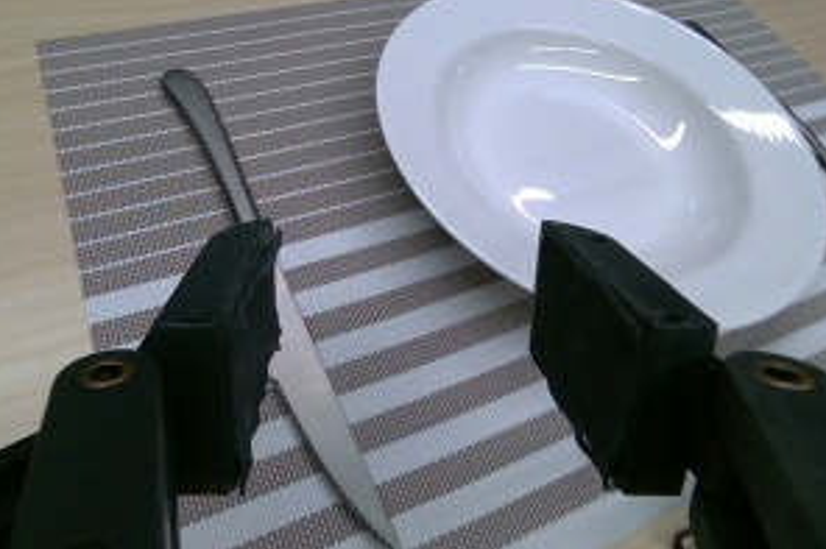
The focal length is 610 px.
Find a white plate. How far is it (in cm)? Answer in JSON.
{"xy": [567, 112], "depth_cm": 31.3}
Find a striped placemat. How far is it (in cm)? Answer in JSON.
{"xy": [498, 503], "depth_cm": 20.9}
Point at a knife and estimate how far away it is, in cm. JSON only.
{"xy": [297, 369], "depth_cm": 22.2}
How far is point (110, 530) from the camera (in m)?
0.050
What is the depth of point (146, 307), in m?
0.228
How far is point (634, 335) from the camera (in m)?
0.073
